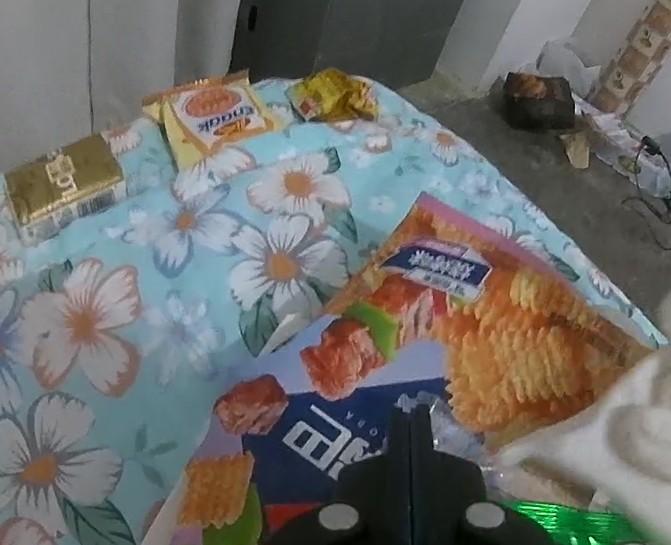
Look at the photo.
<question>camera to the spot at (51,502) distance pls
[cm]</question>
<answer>About 16.6 cm</answer>
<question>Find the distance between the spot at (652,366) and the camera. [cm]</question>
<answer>About 15.8 cm</answer>
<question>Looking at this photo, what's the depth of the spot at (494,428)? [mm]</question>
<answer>About 169 mm</answer>
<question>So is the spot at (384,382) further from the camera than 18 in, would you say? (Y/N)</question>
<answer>N</answer>
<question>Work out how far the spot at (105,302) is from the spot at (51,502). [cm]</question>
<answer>About 10.6 cm</answer>
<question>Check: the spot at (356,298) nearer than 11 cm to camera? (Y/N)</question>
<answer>N</answer>
